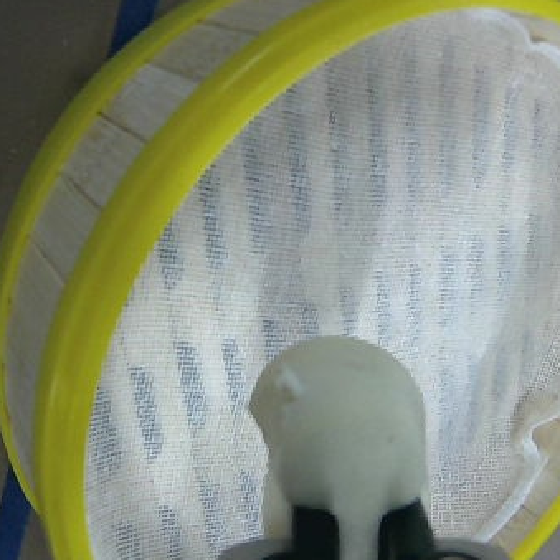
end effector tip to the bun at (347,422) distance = 2.5 centimetres
